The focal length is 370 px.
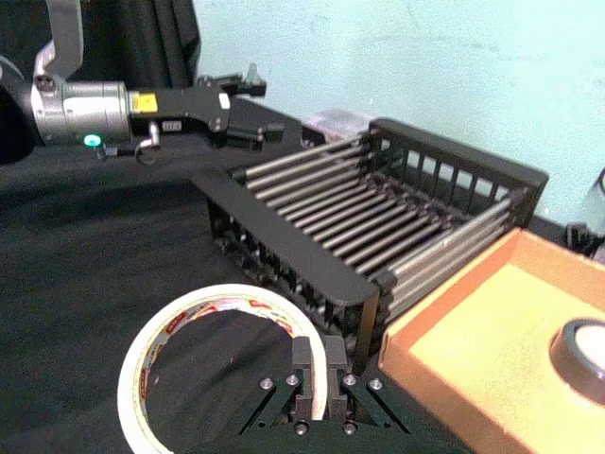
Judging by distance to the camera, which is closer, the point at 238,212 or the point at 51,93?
the point at 238,212

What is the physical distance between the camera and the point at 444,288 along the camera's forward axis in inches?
11.51

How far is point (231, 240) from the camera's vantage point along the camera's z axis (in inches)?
15.18

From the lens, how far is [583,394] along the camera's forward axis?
257mm

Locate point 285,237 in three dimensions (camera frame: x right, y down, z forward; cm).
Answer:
(-1.4, 0.4, 26.7)

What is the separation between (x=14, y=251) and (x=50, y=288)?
90 mm

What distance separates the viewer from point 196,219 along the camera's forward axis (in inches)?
17.55

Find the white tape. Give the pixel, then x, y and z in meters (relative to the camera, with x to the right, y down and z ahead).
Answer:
(228, 363), at (-0.058, 0.099, 0.281)

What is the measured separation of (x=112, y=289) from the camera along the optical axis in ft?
1.134

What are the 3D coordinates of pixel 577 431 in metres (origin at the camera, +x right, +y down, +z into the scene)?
(0.176, 0.129, 0.238)

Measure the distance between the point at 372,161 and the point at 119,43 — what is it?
2.714ft

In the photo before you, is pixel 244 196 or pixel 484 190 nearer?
pixel 244 196

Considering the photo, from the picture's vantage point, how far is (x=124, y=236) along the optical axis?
1.361 feet

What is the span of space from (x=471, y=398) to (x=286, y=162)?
0.281m

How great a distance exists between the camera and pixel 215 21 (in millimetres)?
881

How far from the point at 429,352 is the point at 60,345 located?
0.291 meters

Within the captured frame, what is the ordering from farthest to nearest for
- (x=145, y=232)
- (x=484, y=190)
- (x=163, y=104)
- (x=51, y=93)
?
1. (x=484, y=190)
2. (x=145, y=232)
3. (x=163, y=104)
4. (x=51, y=93)

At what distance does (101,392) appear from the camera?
0.261 metres
